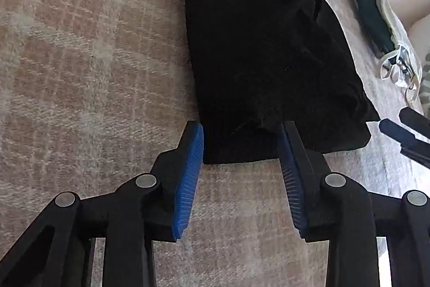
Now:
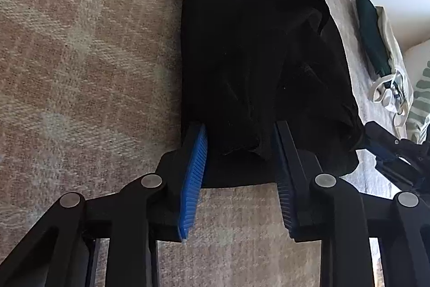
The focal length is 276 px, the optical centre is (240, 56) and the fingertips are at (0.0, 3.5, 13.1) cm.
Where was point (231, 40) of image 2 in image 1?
[233, 36]
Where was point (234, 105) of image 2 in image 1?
[241, 89]
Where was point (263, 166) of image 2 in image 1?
[274, 142]
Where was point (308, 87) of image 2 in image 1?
[311, 69]
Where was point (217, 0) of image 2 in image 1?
[216, 3]
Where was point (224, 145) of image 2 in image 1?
[233, 125]
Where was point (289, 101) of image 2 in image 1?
[294, 82]
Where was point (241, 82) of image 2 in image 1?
[245, 70]
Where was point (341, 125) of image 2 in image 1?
[348, 100]
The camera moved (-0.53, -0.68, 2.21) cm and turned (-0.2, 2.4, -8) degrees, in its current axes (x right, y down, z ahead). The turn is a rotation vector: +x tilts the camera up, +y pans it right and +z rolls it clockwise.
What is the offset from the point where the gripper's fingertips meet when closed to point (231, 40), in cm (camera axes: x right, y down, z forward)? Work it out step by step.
In image 1: (233, 36)
Lens distortion: small
Corrected for the turn = (233, 36) rotated by (0.2, -2.4, 8) degrees = (224, 33)
Parallax in x = 224 - 231 = -7 px, too small to triangulate
Depth ≈ 16.1 cm
Right of the camera = (x - centre x) · depth / focal length = (231 - 240) · 16.1 / 276 = -0.5 cm
Down from the camera = (y - centre y) · depth / focal length = (40 - 56) · 16.1 / 276 = -0.9 cm
Offset = (right, down, depth) - fingertips = (-0.5, -0.9, 16.1) - (0.0, 3.5, 13.1) = (-0.5, -4.4, 3.0) cm
Would the fingertips close on that exact spot? no
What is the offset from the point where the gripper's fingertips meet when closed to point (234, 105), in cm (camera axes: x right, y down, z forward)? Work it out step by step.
In image 1: (241, 89)
Lens distortion: small
Corrected for the turn = (241, 89) rotated by (0.2, -2.4, 8) degrees = (225, 87)
Parallax in y = 87 - 105 = -18 px
Pixels from centre = 87 - 56 = 31 px
Depth = (focal length · move down - pixels from centre · move ahead) / parallax = (276 · (-0.68) - 31 · 2.21) / (-18) = (-187.68 - 68.51) / (-18) = -256.19 / (-18) = 14.2 cm
Right of the camera = (x - centre x) · depth / focal length = (234 - 240) · 14.2 / 276 = -0.3 cm
Down from the camera = (y - centre y) · depth / focal length = (105 - 56) · 14.2 / 276 = 2.5 cm
Offset = (right, down, depth) - fingertips = (-0.3, 2.5, 14.2) - (0.0, 3.5, 13.1) = (-0.3, -1.0, 1.1) cm
Would the fingertips close on that exact spot? maybe
